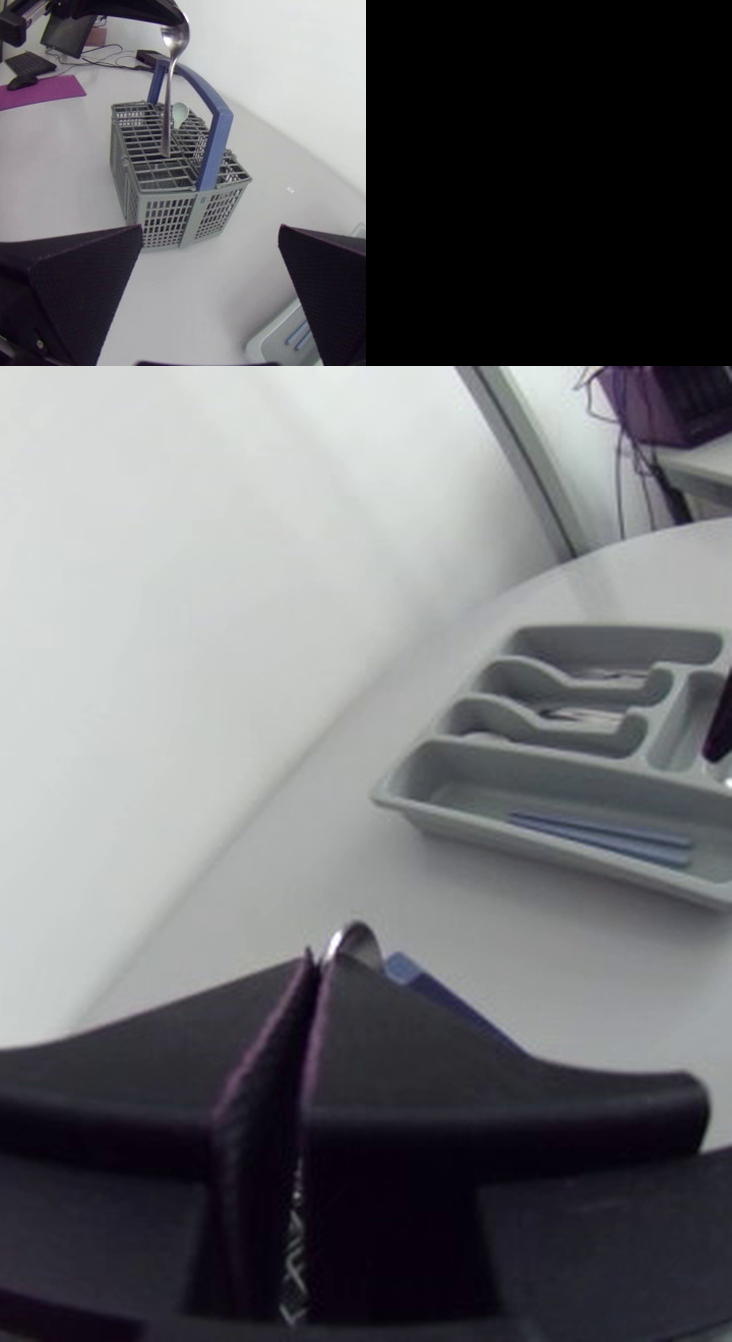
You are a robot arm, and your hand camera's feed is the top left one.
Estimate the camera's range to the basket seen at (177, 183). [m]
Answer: 0.258 m.
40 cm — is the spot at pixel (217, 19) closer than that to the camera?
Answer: No.
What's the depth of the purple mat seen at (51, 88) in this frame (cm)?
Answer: 65.3 cm.
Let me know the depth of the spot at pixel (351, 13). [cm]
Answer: 41.9 cm.
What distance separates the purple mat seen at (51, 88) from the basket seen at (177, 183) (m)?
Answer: 0.681 m.
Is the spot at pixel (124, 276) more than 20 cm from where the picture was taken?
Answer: No.
